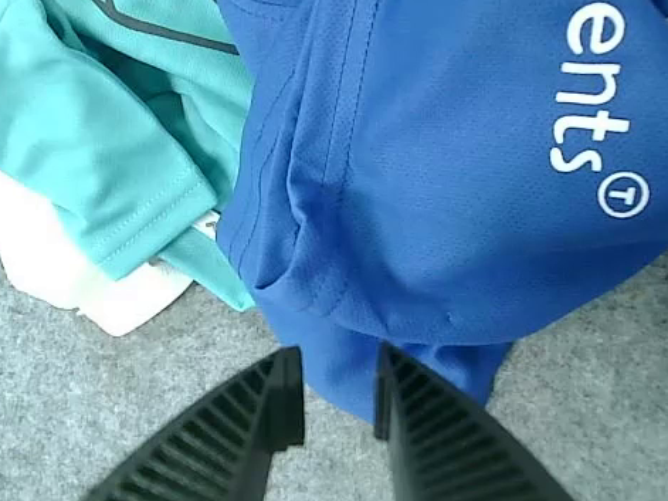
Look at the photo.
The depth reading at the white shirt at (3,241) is 273 millimetres.
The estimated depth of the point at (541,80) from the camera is 169 millimetres.
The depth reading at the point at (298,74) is 200 millimetres.
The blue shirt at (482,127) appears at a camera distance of 178 millimetres.
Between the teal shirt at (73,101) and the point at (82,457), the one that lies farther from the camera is the point at (82,457).
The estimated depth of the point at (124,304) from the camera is 270 millimetres.
